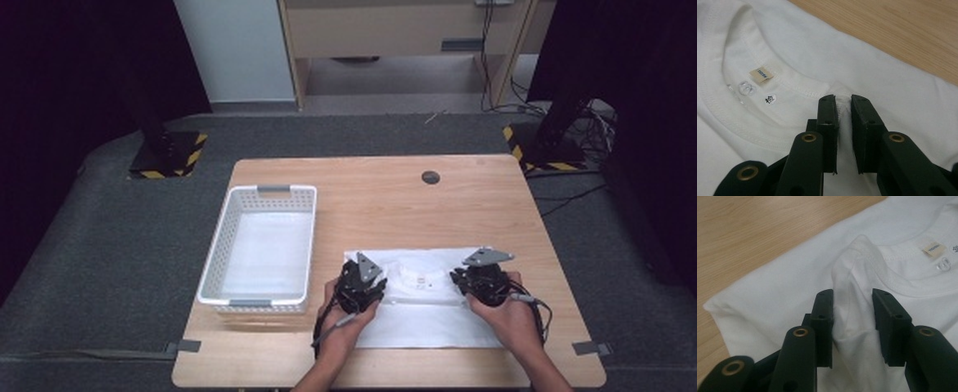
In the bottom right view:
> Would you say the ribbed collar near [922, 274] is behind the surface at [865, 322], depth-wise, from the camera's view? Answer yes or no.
Yes.
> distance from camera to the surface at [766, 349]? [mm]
About 100 millimetres from the camera.
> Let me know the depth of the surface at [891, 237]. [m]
Roughly 0.163 metres from the viewpoint.
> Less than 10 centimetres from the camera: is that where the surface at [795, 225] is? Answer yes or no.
No.
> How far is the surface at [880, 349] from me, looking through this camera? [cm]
Close to 8.6 centimetres.
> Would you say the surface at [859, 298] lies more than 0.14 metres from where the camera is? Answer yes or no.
No.
